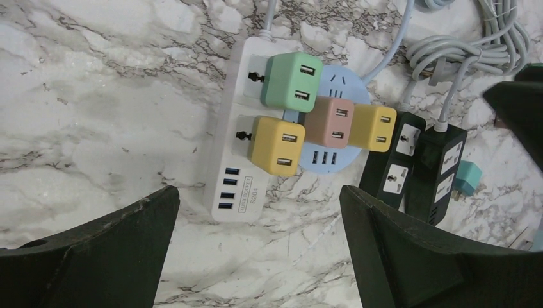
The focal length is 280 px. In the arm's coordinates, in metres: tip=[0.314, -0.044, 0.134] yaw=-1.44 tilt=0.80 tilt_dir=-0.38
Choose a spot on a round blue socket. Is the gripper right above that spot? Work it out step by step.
Round blue socket: at (323, 160)
Spot straight below the gripper: (206, 156)
Offset right in the image ≈ 0.114 m
Offset up in the image ≈ -0.010 m
Image right, in the arm's axes = (cos(yaw), sin(yaw)) = (cos(-1.44), sin(-1.44)) = (0.130, -0.991)
Image up, in the arm's axes = (-sin(yaw), cos(yaw)) = (0.991, 0.130)
Move = offset right * image right + offset up * image up = 0.114 * (0.130, -0.991) + (-0.010) * (0.991, 0.130) = (0.005, -0.114) m
Goal = tip + move = (0.314, -0.044) + (0.005, -0.114) = (0.319, -0.158) m
Distance to move = sqrt(0.005^2 + (-0.114)^2) = 0.114 m
Lined up (within 0.02 m)? 0.114 >= 0.02, so no
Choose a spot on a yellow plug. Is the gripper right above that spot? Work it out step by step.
Yellow plug: at (278, 135)
Spot straight below the gripper: (206, 156)
Offset right in the image ≈ 0.034 m
Offset up in the image ≈ 0.025 m
Image right, in the arm's axes = (cos(yaw), sin(yaw)) = (cos(-1.44), sin(-1.44)) = (0.130, -0.991)
Image up, in the arm's axes = (-sin(yaw), cos(yaw)) = (0.991, 0.130)
Move = offset right * image right + offset up * image up = 0.034 * (0.130, -0.991) + 0.025 * (0.991, 0.130) = (0.029, -0.030) m
Goal = tip + move = (0.314, -0.044) + (0.029, -0.030) = (0.343, -0.074) m
Distance to move = sqrt(0.029^2 + (-0.030)^2) = 0.042 m
Lined up (within 0.02 m)? 0.042 >= 0.02, so no
